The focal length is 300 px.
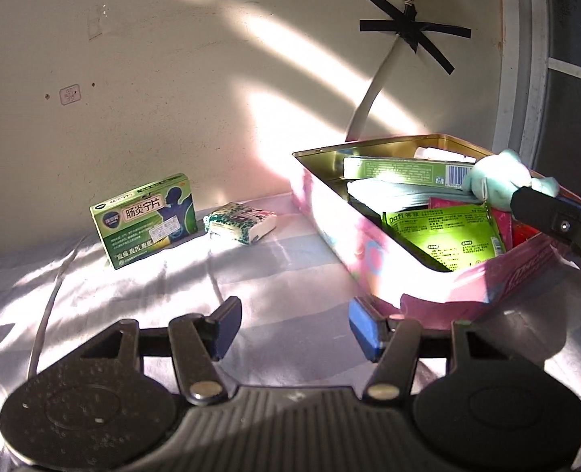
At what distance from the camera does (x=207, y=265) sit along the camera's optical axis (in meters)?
0.312

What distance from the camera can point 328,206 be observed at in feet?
0.981

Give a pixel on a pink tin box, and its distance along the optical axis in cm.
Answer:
[334, 219], 29.1 cm

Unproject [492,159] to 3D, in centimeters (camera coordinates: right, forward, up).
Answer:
(20.1, 24.3, 7.5)

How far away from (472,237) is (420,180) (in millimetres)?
132

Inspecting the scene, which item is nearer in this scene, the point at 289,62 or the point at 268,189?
the point at 289,62

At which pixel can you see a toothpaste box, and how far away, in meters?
(407, 168), 0.357 meters

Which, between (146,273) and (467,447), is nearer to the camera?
(467,447)

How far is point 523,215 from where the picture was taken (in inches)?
4.62

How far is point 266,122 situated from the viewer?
39.5cm

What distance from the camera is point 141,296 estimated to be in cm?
27.4

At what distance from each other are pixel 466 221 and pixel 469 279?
0.091m

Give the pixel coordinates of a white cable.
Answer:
(366, 103)

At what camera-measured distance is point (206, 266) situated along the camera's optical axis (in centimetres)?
31.2

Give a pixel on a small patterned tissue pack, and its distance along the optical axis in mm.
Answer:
[241,224], 336 mm

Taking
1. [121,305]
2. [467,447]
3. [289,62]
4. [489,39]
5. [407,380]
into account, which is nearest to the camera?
[467,447]

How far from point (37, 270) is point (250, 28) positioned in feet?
1.455

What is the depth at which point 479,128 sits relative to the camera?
0.490m

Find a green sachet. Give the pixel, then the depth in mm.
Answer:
[443, 232], 243 mm

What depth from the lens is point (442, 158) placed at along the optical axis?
42.4 centimetres

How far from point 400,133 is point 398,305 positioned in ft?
1.129

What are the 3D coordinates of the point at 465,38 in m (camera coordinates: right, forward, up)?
(0.308, 0.378, 0.348)

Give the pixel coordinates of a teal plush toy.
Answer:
(499,176)
